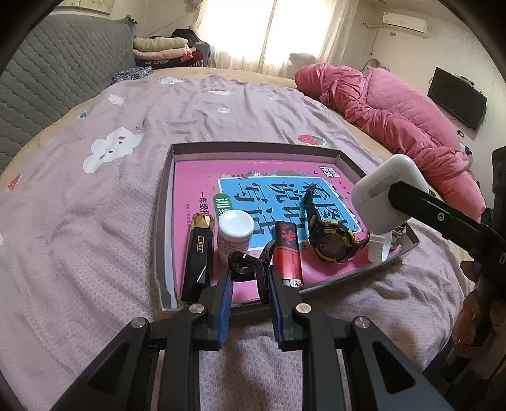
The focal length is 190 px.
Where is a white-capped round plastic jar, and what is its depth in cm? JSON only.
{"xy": [236, 224], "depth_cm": 14.0}
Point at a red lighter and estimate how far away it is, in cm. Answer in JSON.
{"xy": [287, 254], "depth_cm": 17.1}
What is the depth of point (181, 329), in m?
0.064
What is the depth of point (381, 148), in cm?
58.6
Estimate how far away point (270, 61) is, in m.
1.986
